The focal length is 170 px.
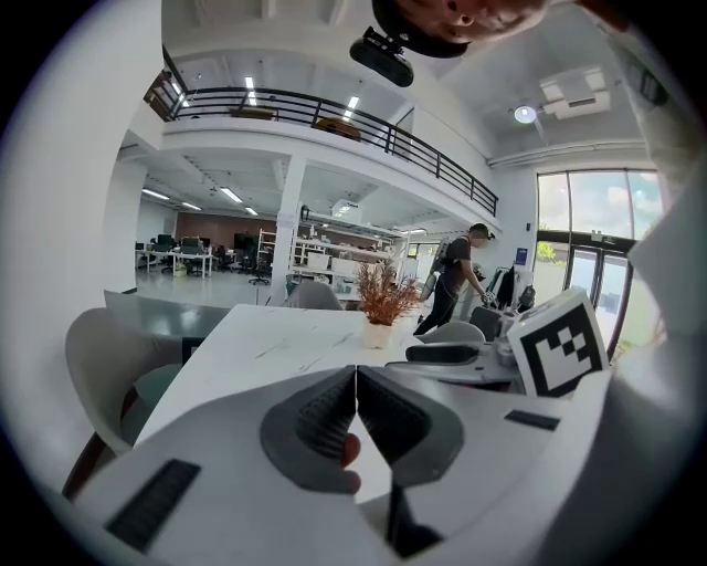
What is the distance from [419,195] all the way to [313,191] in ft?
7.694

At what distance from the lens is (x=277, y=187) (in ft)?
10.437

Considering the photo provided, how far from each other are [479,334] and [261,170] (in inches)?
155.73

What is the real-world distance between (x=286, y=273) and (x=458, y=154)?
5.114m

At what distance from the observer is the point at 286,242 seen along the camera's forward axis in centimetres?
223.6

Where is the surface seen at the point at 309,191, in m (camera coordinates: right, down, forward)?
(-1.058, -2.146, 3.553)

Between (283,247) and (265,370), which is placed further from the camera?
(283,247)

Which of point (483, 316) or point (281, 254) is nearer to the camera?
point (483, 316)

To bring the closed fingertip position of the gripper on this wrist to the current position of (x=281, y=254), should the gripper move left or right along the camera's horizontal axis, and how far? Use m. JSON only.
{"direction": "left", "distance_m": 1.055}

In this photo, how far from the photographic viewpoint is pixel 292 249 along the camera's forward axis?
235.6cm

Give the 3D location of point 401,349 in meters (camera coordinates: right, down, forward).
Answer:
(0.163, 0.235, 0.553)

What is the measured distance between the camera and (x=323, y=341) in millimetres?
542

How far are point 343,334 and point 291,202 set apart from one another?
2.229m

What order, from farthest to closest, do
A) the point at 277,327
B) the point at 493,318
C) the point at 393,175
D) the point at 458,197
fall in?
the point at 458,197
the point at 393,175
the point at 493,318
the point at 277,327

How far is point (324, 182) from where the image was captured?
307.7 cm

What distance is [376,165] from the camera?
2.430 m

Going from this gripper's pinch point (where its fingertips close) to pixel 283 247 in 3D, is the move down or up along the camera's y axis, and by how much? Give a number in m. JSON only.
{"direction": "up", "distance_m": 0.566}

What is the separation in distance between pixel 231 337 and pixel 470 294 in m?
5.565

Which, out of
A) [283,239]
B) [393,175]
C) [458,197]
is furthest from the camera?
[458,197]

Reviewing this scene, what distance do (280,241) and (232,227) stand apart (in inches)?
184.57

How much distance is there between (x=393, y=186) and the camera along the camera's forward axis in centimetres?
260.5

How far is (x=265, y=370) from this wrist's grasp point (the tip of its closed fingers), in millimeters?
350

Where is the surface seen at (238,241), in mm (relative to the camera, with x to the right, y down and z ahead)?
(-4267, -1525, 5274)

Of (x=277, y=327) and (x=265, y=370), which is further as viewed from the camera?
(x=277, y=327)

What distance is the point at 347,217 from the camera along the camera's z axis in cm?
261.5

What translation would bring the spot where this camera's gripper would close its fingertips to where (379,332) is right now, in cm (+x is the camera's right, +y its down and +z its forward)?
(6.3, 9.0, 36.3)

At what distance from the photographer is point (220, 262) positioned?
17.012ft
